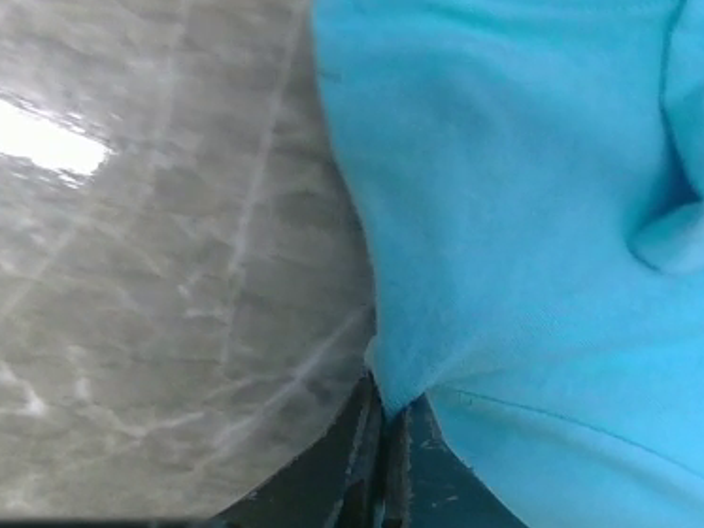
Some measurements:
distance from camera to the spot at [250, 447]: 0.202 m
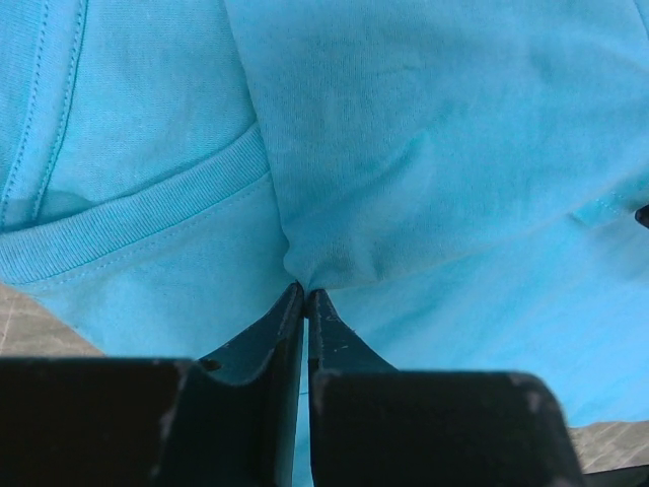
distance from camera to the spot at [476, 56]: 0.141 m
